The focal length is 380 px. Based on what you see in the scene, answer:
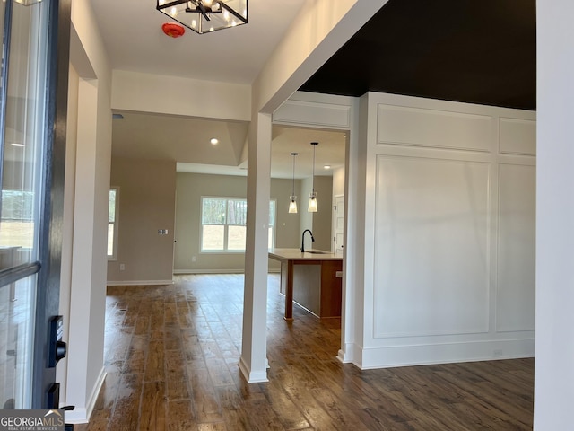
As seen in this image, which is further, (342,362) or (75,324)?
(342,362)

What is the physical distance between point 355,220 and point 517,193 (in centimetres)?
171

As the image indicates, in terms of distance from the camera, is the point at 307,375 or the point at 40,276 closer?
the point at 40,276

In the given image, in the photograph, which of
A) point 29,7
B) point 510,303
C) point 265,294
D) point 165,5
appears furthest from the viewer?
point 510,303

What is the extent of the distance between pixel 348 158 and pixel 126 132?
422cm

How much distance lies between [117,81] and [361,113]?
2.13m

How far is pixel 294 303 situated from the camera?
6.23 metres

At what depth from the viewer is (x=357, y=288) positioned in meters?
3.60

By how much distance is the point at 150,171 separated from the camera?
762 cm

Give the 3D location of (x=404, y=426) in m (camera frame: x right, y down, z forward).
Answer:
(0.75, 1.35, 2.46)

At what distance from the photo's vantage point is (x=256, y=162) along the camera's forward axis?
126 inches

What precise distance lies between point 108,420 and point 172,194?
18.7ft

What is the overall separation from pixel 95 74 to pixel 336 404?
8.98 feet

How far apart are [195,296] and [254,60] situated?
4.63m

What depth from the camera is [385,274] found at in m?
3.51

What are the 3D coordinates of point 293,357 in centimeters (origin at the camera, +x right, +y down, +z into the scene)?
(6, 137, 371)

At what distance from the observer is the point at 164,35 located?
253cm

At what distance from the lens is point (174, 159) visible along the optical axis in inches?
300

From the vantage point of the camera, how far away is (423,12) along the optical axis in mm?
2102

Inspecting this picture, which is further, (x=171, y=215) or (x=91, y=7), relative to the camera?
(x=171, y=215)

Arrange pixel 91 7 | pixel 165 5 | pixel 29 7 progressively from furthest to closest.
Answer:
pixel 91 7, pixel 165 5, pixel 29 7

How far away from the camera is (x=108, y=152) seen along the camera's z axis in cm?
305

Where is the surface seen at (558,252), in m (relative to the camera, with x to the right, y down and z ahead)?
(0.48, 0.07, 0.68)
